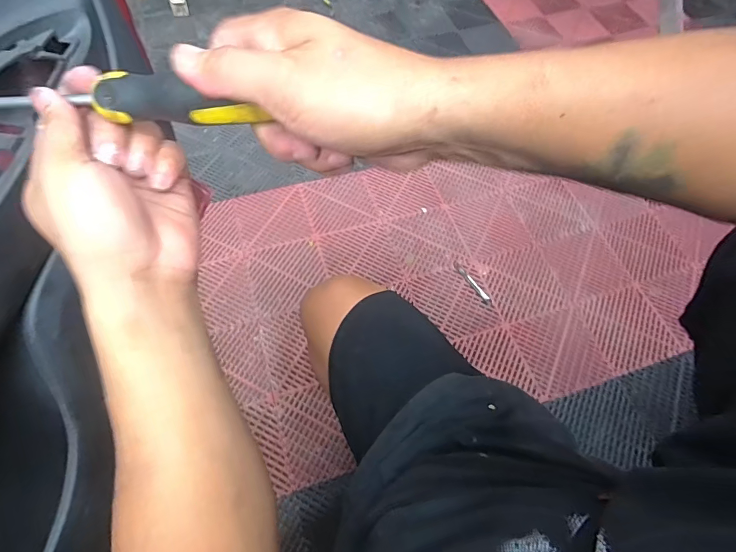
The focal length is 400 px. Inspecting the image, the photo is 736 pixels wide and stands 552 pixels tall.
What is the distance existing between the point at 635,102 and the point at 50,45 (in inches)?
15.45

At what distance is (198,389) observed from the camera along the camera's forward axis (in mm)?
256

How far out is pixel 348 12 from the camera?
1787mm

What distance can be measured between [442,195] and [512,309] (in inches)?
15.48

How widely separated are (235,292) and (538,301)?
0.806m

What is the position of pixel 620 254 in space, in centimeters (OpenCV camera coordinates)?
(71.7, -6.1, 113.7)

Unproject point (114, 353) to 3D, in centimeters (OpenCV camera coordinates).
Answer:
(-14.9, 4.6, 23.2)

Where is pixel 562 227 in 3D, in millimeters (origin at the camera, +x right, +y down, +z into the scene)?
(575, -144, 1181)

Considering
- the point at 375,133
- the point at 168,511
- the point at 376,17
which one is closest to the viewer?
the point at 375,133

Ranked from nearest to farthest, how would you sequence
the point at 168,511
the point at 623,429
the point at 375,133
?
the point at 375,133
the point at 168,511
the point at 623,429

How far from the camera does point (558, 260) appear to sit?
1.129 m

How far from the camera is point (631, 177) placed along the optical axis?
214 mm

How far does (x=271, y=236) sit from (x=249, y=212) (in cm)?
10.9

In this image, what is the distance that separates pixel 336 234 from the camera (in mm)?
1134

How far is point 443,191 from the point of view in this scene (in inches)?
47.14

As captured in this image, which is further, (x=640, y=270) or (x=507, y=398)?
(x=640, y=270)

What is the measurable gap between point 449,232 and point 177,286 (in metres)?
0.988

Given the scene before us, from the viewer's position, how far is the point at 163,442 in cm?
24.1

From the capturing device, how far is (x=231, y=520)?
0.848 feet

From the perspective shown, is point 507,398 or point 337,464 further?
point 337,464

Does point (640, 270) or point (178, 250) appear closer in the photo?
point (178, 250)

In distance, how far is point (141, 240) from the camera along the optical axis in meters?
0.228
